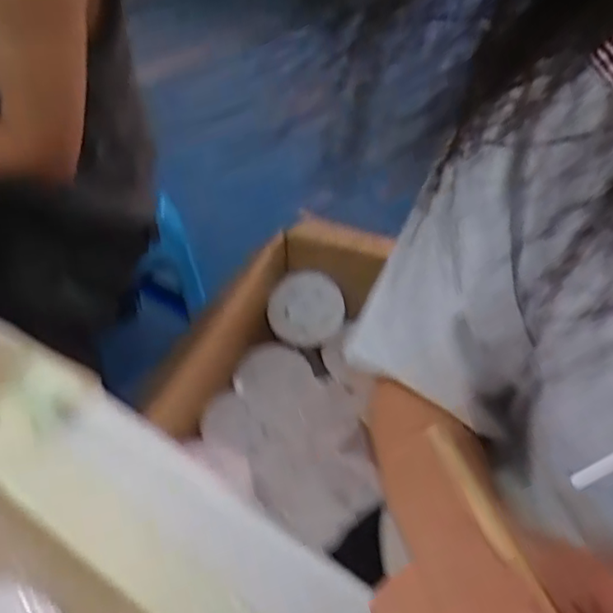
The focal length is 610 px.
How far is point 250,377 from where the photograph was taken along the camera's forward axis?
98.4 centimetres

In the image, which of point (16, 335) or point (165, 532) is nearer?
point (165, 532)

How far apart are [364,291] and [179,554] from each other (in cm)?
74.2

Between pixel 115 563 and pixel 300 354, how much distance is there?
66.6 cm

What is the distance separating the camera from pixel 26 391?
446 millimetres

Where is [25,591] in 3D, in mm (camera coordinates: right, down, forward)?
(-161, 163, 352)

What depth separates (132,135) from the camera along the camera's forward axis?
91.1 centimetres

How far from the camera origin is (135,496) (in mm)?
399

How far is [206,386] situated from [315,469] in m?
0.21

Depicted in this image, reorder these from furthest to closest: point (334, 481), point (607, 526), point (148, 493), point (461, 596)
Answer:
point (334, 481)
point (148, 493)
point (607, 526)
point (461, 596)

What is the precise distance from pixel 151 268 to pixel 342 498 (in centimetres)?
53.4

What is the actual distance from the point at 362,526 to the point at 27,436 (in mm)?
322

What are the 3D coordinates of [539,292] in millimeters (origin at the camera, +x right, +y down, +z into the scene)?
(110, -7, 292)

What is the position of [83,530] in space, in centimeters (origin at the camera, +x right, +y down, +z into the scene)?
(-13.9, 14.0, 38.4)

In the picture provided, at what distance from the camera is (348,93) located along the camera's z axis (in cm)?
186.1

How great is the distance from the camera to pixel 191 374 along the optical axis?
923 mm

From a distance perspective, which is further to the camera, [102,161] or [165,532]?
[102,161]

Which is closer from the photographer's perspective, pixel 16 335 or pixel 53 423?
pixel 53 423

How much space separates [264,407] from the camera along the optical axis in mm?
946

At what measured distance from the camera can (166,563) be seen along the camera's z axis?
0.37 metres

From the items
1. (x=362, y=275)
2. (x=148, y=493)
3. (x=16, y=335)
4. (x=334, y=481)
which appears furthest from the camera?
(x=362, y=275)

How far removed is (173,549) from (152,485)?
46 millimetres

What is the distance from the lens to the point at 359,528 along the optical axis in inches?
23.28
